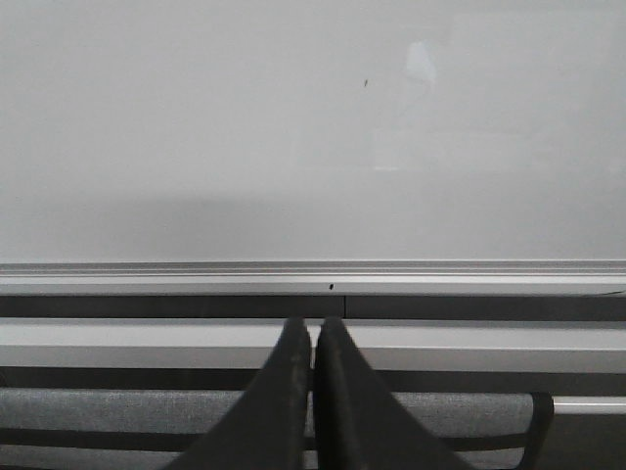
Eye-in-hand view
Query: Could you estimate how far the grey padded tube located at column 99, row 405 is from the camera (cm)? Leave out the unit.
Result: 29.7
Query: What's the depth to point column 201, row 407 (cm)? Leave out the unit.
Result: 29.1
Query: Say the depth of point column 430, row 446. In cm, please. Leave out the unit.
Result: 6.6
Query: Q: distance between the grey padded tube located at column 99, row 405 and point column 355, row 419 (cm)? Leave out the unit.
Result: 27.6
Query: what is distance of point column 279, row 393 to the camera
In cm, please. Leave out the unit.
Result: 7.9
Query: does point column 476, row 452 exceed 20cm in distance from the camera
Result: yes
